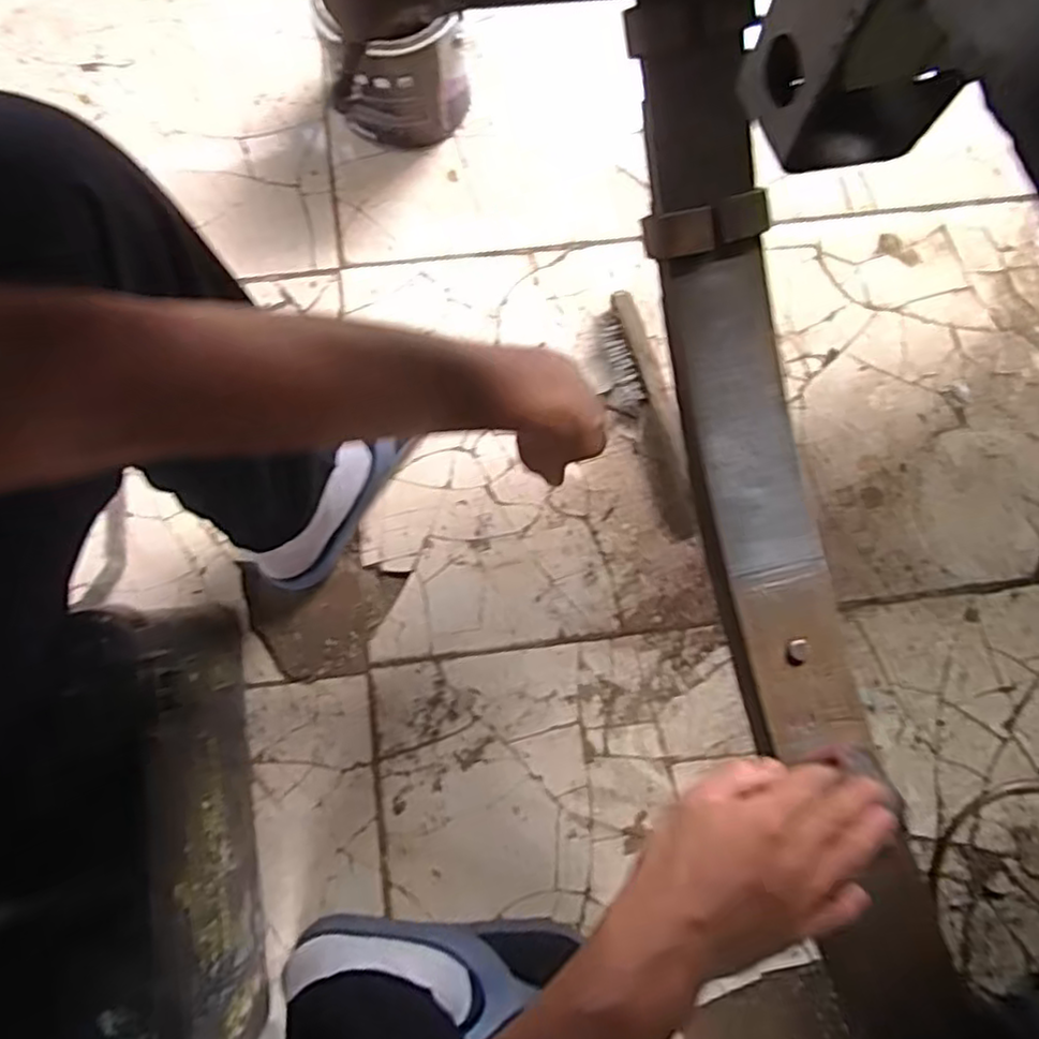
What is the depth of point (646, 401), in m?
0.711
